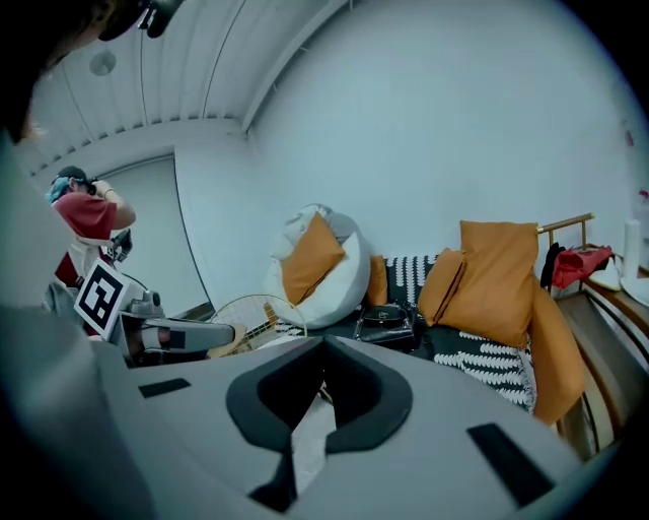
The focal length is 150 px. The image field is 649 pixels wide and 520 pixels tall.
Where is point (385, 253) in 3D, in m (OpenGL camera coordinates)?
(0.396, 0.043, -0.972)

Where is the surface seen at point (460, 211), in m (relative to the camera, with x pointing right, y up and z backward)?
(0.687, 0.245, -0.613)

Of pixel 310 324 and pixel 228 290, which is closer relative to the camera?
pixel 310 324

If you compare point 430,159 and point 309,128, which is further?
point 309,128

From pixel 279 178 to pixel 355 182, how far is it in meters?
0.90

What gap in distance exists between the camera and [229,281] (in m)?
1.55

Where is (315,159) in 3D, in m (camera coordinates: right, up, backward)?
(-0.078, 0.801, -1.103)

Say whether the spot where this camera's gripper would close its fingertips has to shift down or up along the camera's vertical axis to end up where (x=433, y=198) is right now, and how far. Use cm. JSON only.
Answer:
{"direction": "up", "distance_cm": 38.0}

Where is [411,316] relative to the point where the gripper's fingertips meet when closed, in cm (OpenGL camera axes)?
(38.6, -19.7, -50.2)

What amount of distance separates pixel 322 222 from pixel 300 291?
16.93 inches

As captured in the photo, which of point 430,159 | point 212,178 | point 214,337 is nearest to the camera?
point 214,337

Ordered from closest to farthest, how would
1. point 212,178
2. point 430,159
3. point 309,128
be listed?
1. point 430,159
2. point 309,128
3. point 212,178

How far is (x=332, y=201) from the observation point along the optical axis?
1.12 m

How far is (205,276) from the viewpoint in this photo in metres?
1.40

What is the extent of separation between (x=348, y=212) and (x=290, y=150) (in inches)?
34.15

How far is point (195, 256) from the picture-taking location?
4.414 ft

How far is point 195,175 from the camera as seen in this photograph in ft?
4.24

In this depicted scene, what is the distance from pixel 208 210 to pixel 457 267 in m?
2.12

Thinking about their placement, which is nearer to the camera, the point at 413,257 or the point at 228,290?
the point at 413,257

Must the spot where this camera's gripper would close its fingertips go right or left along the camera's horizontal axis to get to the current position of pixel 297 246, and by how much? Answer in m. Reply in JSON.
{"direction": "left", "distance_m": 0.178}

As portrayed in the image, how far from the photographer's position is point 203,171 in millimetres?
1339

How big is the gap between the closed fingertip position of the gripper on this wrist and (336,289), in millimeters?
670

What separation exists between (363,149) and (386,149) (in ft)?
0.52

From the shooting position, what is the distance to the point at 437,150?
0.58 metres

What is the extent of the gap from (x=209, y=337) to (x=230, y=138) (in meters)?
2.37

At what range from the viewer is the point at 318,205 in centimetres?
99.1

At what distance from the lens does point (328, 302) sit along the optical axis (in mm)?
779
